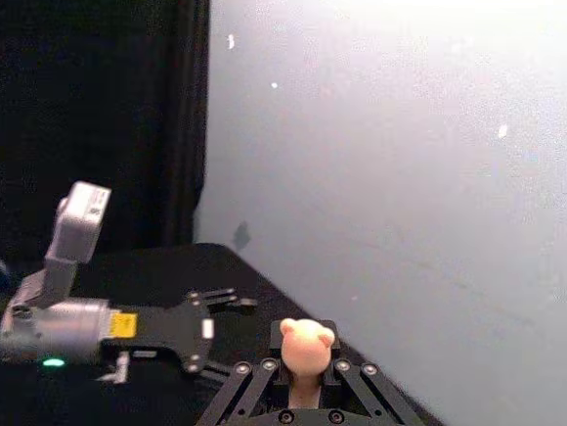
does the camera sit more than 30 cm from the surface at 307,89 Yep
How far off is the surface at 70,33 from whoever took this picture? 77.6 cm
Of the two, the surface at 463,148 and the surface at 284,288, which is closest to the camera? The surface at 463,148
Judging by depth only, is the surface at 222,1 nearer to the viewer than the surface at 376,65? Nope
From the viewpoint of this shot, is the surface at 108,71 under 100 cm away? Yep
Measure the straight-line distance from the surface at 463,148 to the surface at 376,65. 17.9 cm
